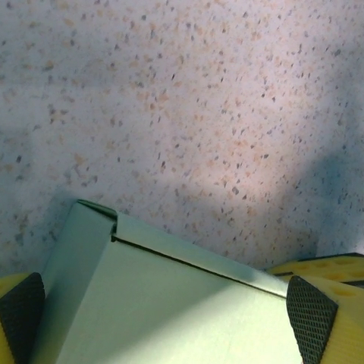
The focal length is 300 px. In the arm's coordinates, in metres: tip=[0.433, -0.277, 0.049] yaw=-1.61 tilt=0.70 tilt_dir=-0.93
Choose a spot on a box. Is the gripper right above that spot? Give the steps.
Box: pixel (162, 303)
Going straight down, the gripper lands at: (166, 290)
Offset right in the picture ~ -0.002 m
Offset up in the picture ~ -0.003 m
Picture right, in the arm's axes = (cos(yaw), sin(yaw)) = (cos(-1.61), sin(-1.61)) = (-0.039, -0.999)
Picture up, in the arm's axes = (-sin(yaw), cos(yaw)) = (0.999, -0.039)
Move = offset right * picture right + offset up * picture up = -0.002 * (-0.039, -0.999) + (-0.003) * (0.999, -0.039) = (-0.003, 0.002) m
New position = tip + move = (0.433, -0.277) + (-0.003, 0.002) = (0.430, -0.275) m
Length of the move = sqrt((-0.003)**2 + 0.002**2) = 0.004 m
Lined up (within 0.02 m)? 0.004 < 0.02, so yes
